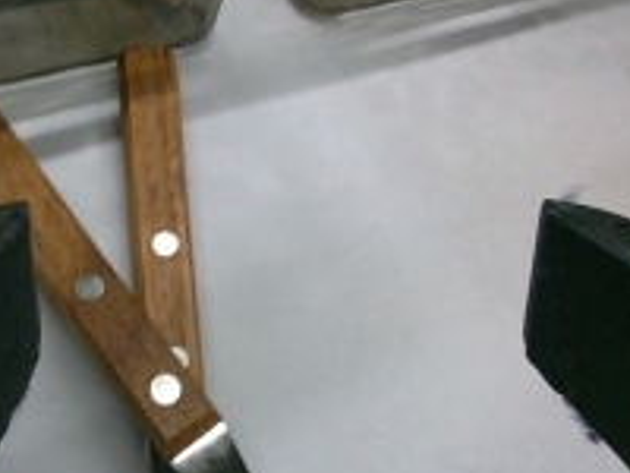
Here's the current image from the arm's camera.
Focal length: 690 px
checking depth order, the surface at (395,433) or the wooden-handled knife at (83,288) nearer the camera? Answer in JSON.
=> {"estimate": "wooden-handled knife at (83,288)"}
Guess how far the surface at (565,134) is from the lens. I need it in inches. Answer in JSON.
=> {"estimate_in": 10}
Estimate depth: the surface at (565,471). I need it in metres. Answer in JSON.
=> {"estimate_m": 0.18}
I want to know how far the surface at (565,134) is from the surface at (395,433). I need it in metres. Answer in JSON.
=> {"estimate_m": 0.13}
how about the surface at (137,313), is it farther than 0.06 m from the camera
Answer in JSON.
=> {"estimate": true}
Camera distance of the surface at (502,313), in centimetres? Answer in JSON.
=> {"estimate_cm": 20}
